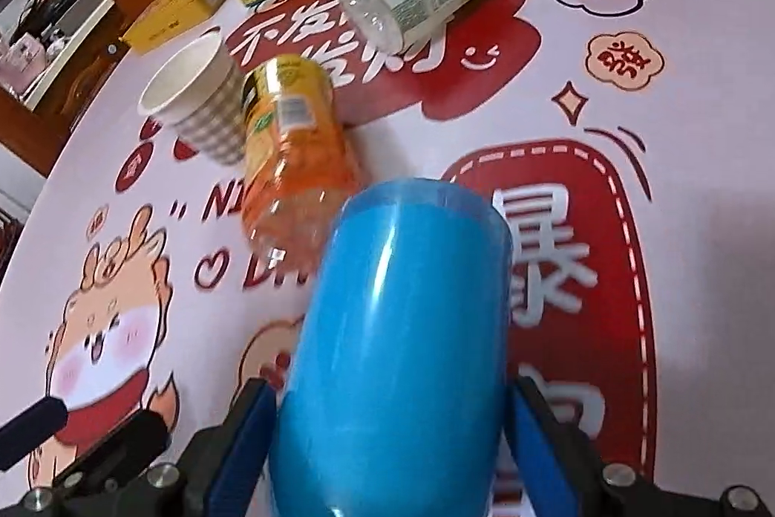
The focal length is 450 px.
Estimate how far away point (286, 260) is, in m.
0.216
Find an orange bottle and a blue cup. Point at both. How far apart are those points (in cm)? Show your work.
Orange bottle: at (303, 171), depth: about 19.2 cm
Blue cup: at (385, 447), depth: about 9.7 cm
Offset across the image: about 8.9 cm
Depth offset = 19.2 - 9.7 = 9.5 cm
Straight-line distance = sqrt(offset across the image^2 + depth offset^2) = sqrt(8.9^2 + 9.5^2) = 13.0 cm
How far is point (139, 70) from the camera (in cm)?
56.4
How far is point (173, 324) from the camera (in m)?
0.270
